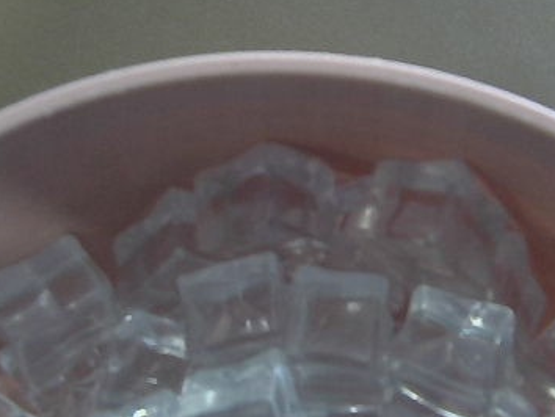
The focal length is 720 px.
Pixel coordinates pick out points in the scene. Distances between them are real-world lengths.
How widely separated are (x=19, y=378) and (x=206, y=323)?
0.045 meters

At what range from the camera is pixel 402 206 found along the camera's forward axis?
0.148 m

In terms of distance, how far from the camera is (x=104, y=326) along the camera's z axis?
0.528 ft

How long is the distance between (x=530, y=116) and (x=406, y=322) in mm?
57

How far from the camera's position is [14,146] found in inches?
4.67

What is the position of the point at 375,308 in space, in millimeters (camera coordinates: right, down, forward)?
(20, 21, 150)

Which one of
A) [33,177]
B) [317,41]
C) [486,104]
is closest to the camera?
[486,104]

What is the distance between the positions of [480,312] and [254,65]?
0.073 m

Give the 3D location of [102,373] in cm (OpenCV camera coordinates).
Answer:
(-3.8, 3.6, 16.2)

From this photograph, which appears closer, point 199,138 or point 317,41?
point 199,138

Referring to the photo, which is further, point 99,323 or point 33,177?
point 99,323

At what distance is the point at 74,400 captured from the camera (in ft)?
0.533

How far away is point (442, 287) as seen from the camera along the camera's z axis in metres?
0.151

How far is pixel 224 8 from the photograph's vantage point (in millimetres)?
208

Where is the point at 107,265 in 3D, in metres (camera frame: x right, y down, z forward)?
(-0.038, 0.013, 0.165)

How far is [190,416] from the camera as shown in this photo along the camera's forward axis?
0.482 ft

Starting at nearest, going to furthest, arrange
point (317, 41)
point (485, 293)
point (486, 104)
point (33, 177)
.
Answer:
point (486, 104), point (33, 177), point (485, 293), point (317, 41)

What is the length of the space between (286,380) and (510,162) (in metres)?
0.063

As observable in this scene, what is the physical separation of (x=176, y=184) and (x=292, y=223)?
0.086ft

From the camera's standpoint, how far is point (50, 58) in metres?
0.212

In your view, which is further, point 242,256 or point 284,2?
point 284,2

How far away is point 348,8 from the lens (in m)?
0.206

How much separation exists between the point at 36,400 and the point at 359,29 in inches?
5.06
